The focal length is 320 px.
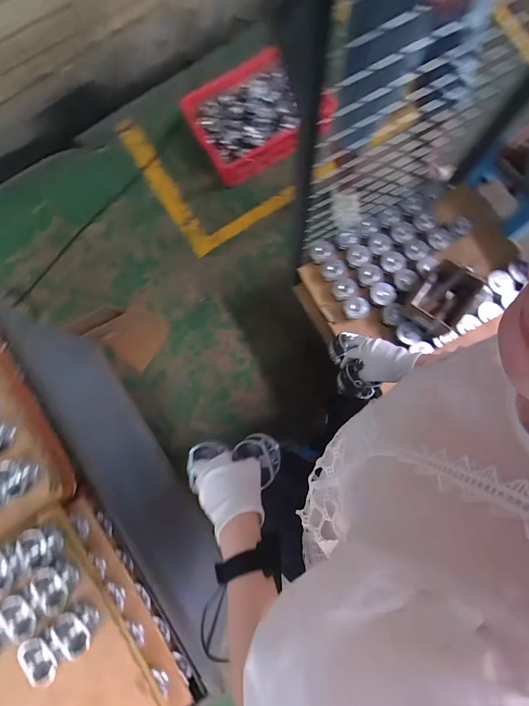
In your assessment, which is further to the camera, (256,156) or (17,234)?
(17,234)

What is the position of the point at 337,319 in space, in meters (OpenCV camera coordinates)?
(0.246, -0.114, 1.078)

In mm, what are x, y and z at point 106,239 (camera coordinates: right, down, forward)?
(-737, -526, 1483)

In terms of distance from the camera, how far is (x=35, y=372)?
0.89m

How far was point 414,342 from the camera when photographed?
0.99 meters

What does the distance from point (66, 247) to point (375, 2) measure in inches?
58.74

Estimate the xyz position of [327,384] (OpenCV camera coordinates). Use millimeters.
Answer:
(262, 132, 1331)

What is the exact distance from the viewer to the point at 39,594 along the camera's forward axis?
0.63m

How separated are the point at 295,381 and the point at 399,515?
1.18m

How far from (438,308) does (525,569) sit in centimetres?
98.8

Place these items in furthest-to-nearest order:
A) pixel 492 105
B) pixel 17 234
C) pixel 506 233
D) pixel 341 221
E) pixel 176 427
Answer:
1. pixel 17 234
2. pixel 176 427
3. pixel 506 233
4. pixel 341 221
5. pixel 492 105

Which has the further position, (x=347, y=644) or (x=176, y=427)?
(x=176, y=427)

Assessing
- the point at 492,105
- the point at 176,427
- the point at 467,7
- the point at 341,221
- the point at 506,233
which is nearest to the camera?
the point at 467,7

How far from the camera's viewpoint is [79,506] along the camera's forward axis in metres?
0.74

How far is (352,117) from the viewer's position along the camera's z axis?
1.942ft

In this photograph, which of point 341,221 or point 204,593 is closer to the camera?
point 204,593

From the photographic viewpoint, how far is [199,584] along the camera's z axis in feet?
2.73

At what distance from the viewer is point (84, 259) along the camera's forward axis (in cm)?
151.1

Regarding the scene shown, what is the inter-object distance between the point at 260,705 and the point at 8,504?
74.6 cm

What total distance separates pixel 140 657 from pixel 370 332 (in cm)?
102.3

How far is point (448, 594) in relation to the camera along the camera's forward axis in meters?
0.13

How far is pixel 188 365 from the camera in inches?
57.11

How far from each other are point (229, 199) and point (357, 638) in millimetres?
1676
